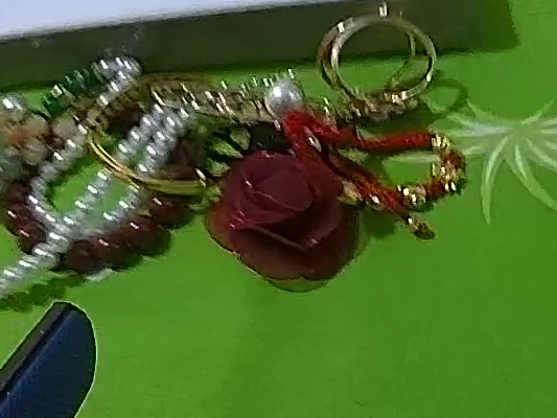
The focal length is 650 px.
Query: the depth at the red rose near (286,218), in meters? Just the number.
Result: 0.190
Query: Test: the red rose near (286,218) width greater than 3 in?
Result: no
